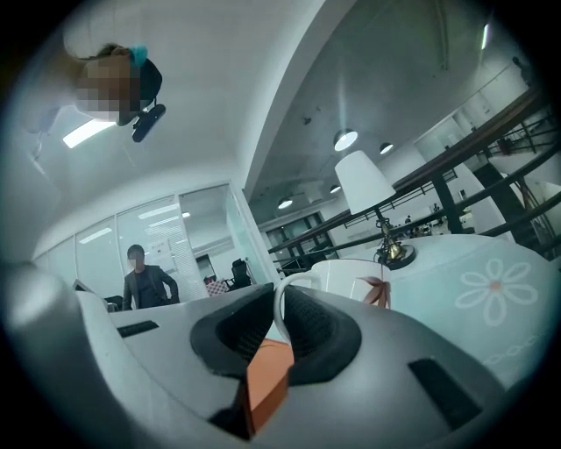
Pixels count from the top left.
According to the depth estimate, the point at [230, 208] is 2.4 m from the camera.
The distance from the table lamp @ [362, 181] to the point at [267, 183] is 4.4 m.
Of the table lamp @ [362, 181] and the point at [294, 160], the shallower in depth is the table lamp @ [362, 181].
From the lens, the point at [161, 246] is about 1.4 m away.
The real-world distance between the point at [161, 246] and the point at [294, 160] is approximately 3.9 m.
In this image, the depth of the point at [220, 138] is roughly 2.2 m.
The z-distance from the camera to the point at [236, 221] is 2.4 m.
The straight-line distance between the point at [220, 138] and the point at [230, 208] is 1.4 m.
